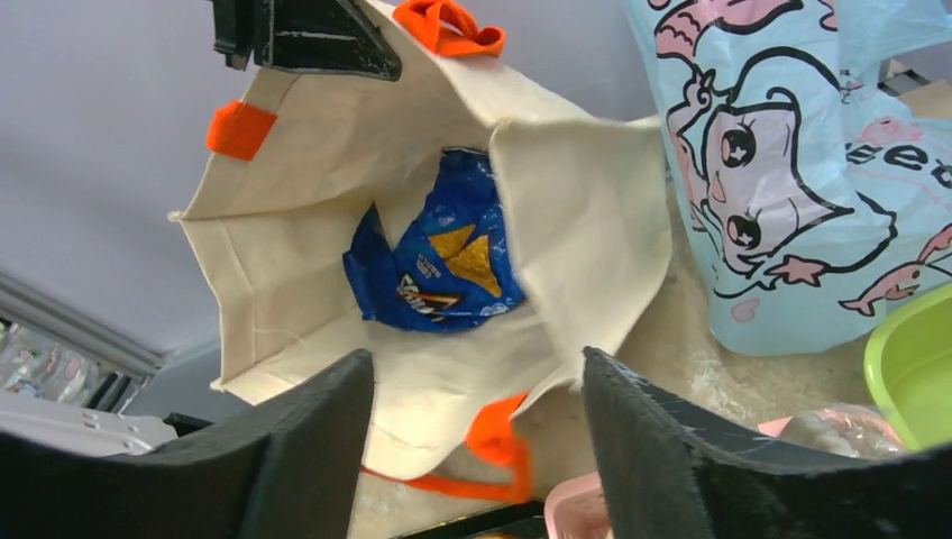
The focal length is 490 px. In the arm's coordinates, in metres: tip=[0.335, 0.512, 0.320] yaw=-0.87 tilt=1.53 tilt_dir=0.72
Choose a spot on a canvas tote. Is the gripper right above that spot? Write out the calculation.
Canvas tote: pixel (328, 143)
Going straight down, the gripper lands: below the picture
Gap right in the picture ~ -0.148 m
Gap up in the picture ~ 0.254 m
Picture right, in the arm's axes = (cos(yaw), sin(yaw)) = (cos(-0.87), sin(-0.87)) = (0.645, -0.764)
Picture up, in the arm's axes = (-sin(yaw), cos(yaw)) = (0.764, 0.645)
Move = gap right * picture right + gap up * picture up = -0.148 * (0.645, -0.764) + 0.254 * (0.764, 0.645) = (0.099, 0.277) m
Target = tip + move = (0.335, 0.512) + (0.099, 0.277) = (0.434, 0.789) m
Length of the move = sqrt(0.099**2 + 0.277**2) = 0.294 m
Lined up (within 0.02 m)? 0.294 >= 0.02, so no
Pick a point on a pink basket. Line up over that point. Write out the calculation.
Pink basket: pixel (576, 511)
Going straight down, the gripper lands: below the picture
Gap right in the picture ~ -0.018 m
Gap up in the picture ~ 0.017 m
Picture right, in the arm's axes = (cos(yaw), sin(yaw)) = (cos(-0.87), sin(-0.87)) = (0.645, -0.764)
Picture up, in the arm's axes = (-sin(yaw), cos(yaw)) = (0.764, 0.645)
Move = gap right * picture right + gap up * picture up = -0.018 * (0.645, -0.764) + 0.017 * (0.764, 0.645) = (0.001, 0.025) m
Target = tip + move = (0.335, 0.512) + (0.001, 0.025) = (0.336, 0.537) m
Length of the move = sqrt(0.001**2 + 0.025**2) = 0.025 m
Lined up to begin with (within 0.02 m)? 0.025 >= 0.02, so no
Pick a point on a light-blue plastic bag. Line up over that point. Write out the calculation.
Light-blue plastic bag: pixel (811, 168)
Going straight down, the gripper lands: below the picture
Gap right in the picture ~ 0.162 m
Gap up in the picture ~ 0.151 m
Picture right, in the arm's axes = (cos(yaw), sin(yaw)) = (cos(-0.87), sin(-0.87)) = (0.645, -0.764)
Picture up, in the arm's axes = (-sin(yaw), cos(yaw)) = (0.764, 0.645)
Move = gap right * picture right + gap up * picture up = 0.162 * (0.645, -0.764) + 0.151 * (0.764, 0.645) = (0.220, -0.026) m
Target = tip + move = (0.335, 0.512) + (0.220, -0.026) = (0.555, 0.486) m
Length of the move = sqrt(0.220**2 + (-0.026)**2) = 0.222 m
Lined up to begin with (within 0.02 m)? 0.222 >= 0.02, so no
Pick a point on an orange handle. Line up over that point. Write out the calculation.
Orange handle: pixel (464, 44)
Going straight down, the gripper lands: below the picture
Gap right in the picture ~ -0.007 m
Gap up in the picture ~ 0.204 m
Picture right, in the arm's axes = (cos(yaw), sin(yaw)) = (cos(-0.87), sin(-0.87)) = (0.645, -0.764)
Picture up, in the arm's axes = (-sin(yaw), cos(yaw)) = (0.764, 0.645)
Move = gap right * picture right + gap up * picture up = -0.007 * (0.645, -0.764) + 0.204 * (0.764, 0.645) = (0.151, 0.137) m
Target = tip + move = (0.335, 0.512) + (0.151, 0.137) = (0.486, 0.649) m
Length of the move = sqrt(0.151**2 + 0.137**2) = 0.204 m
Lined up to begin with (within 0.02 m)? 0.204 >= 0.02, so no
